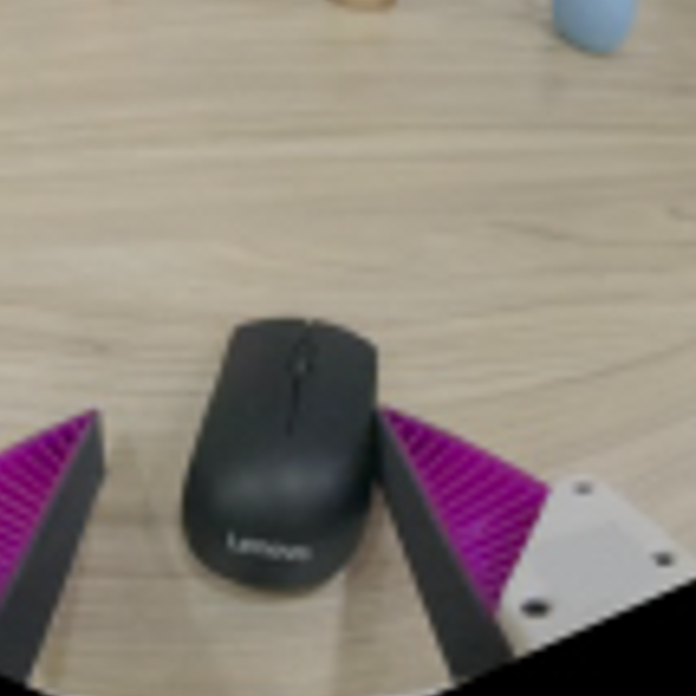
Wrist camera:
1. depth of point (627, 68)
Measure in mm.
~451 millimeters
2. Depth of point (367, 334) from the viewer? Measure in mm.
~245 millimeters
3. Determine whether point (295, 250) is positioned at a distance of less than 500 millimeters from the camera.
yep
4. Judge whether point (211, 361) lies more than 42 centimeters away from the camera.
nope
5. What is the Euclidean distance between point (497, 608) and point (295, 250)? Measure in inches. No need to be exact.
~8 inches
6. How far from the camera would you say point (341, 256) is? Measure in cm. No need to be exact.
~27 centimeters
